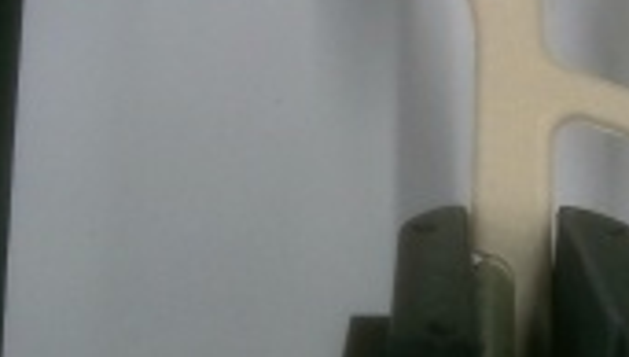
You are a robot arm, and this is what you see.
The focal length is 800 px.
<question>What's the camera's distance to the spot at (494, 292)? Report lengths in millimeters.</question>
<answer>95 mm</answer>
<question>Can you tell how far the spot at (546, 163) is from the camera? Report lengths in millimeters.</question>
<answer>107 mm</answer>
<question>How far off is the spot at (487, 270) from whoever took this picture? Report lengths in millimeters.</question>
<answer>96 mm</answer>
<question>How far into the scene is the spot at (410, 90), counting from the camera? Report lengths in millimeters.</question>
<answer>155 mm</answer>
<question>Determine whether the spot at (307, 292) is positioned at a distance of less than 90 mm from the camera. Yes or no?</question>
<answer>no</answer>
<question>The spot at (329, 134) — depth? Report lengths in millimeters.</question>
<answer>157 mm</answer>
